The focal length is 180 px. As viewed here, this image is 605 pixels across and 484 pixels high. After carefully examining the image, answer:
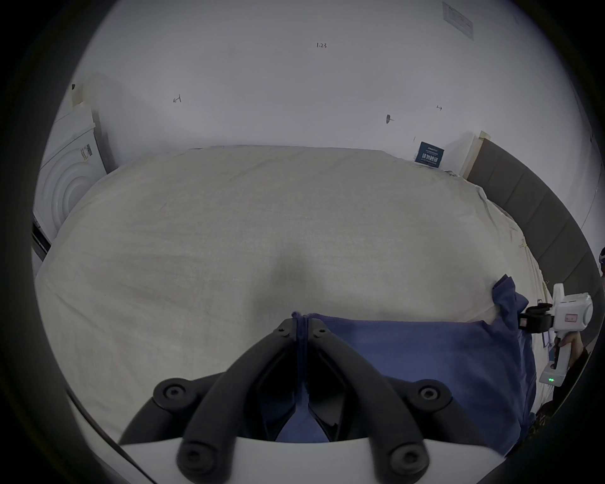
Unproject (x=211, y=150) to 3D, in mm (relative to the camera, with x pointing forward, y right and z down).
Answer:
(621, -383, -388)

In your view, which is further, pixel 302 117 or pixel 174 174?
pixel 302 117

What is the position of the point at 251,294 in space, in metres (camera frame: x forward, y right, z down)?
(0.222, -0.067, 0.068)

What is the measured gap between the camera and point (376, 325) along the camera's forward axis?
0.623 ft

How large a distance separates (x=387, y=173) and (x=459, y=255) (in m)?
0.368

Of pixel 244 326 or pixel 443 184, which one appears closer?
pixel 244 326

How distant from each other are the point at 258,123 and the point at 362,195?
0.586 metres

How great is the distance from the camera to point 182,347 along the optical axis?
0.161m

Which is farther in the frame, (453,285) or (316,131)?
(316,131)

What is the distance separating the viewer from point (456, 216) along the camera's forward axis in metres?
0.406

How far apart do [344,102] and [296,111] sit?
0.211 meters

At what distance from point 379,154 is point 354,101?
26.3cm

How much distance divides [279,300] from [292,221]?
0.152 m

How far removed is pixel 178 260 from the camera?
0.798ft

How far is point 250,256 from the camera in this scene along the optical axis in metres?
0.262

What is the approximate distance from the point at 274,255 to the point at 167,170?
0.550 m

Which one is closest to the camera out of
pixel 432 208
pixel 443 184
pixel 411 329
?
pixel 411 329

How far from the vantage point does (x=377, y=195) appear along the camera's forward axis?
41.9 centimetres

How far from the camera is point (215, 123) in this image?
63.1 cm

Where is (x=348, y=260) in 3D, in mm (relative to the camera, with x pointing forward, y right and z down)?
(272, 71, 28)

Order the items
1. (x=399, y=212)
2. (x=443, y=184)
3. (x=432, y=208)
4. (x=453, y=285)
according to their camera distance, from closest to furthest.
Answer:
1. (x=453, y=285)
2. (x=399, y=212)
3. (x=432, y=208)
4. (x=443, y=184)

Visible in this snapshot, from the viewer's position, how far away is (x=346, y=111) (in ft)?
2.037

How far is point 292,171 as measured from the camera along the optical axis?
47.4cm
